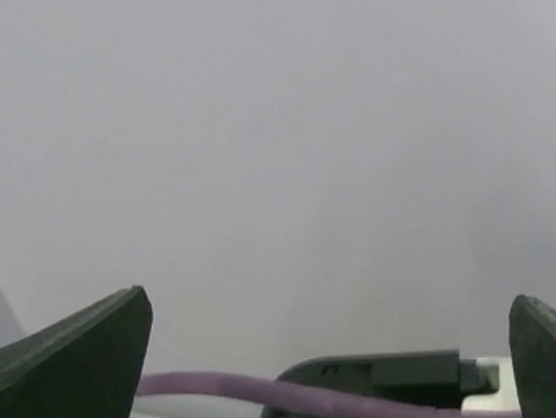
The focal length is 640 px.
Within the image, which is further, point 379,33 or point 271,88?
point 271,88

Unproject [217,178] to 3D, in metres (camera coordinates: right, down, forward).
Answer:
(-0.048, -0.024, 0.538)

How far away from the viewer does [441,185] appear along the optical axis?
0.464 m

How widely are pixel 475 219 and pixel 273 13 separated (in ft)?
0.682

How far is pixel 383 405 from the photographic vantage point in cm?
15.3

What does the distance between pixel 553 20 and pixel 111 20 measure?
1.020 feet

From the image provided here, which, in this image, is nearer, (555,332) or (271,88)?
(555,332)

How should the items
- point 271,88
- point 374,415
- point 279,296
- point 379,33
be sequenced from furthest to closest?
point 279,296 → point 271,88 → point 379,33 → point 374,415

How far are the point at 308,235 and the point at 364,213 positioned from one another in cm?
5.8

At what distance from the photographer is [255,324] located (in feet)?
2.056

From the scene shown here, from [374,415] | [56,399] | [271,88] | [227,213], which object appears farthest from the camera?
[227,213]

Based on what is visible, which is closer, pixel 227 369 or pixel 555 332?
pixel 555 332

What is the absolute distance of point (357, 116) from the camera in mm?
457

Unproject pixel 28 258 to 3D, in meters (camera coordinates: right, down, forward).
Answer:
(-0.257, 0.052, 0.694)

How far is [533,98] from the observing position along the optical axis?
403mm

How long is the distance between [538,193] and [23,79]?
0.420 meters

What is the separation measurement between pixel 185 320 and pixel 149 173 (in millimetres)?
175

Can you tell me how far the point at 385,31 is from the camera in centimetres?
41.6

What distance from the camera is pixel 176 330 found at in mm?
676

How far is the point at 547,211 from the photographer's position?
442 millimetres

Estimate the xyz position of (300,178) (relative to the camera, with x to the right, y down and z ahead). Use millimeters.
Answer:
(19, -23, 507)

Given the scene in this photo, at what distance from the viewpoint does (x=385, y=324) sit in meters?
0.564

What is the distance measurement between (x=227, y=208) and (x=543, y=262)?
262 mm
